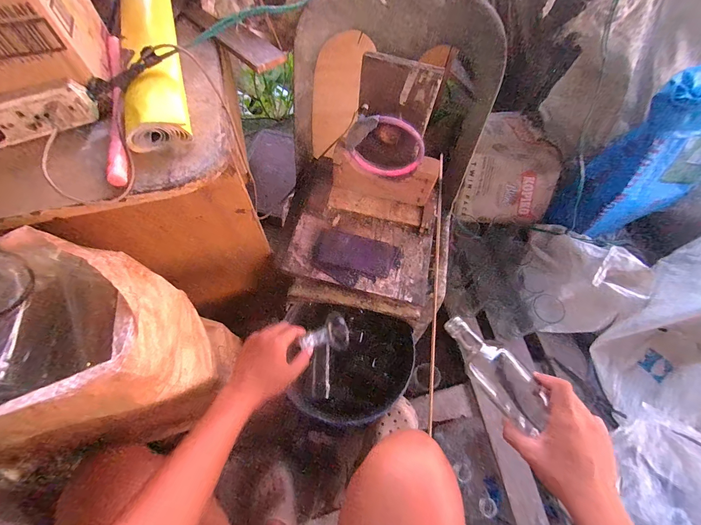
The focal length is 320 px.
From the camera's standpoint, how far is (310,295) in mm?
668

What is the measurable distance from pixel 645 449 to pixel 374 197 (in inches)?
35.82

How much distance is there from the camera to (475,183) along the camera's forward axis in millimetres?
958

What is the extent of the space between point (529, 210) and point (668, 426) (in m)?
0.636

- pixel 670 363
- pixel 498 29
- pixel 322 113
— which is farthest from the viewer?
pixel 322 113

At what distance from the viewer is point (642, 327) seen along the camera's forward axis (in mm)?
833

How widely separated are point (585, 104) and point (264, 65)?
0.922 meters

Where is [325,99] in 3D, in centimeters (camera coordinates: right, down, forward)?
(-10.7, -69.4, 135.4)

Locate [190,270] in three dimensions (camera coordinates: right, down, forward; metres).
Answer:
(-0.329, 0.016, 0.655)

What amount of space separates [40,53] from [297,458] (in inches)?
37.58

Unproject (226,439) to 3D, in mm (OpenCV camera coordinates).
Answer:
(-166, 238, 427)

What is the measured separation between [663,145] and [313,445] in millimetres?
1132

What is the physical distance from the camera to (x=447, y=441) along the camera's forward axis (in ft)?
2.877

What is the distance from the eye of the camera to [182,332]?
44.9 cm

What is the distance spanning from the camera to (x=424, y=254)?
67.6 cm

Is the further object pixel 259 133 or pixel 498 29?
pixel 259 133

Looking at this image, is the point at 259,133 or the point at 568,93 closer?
the point at 568,93

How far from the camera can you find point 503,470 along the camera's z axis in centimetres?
87.2

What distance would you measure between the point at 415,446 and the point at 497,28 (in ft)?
2.129

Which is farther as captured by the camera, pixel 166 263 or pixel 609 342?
pixel 609 342

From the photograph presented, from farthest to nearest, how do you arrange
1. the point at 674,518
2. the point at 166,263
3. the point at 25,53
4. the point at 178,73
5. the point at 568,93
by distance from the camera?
the point at 568,93 → the point at 674,518 → the point at 166,263 → the point at 178,73 → the point at 25,53

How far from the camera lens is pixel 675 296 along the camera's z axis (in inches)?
31.77

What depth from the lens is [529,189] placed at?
3.037 ft
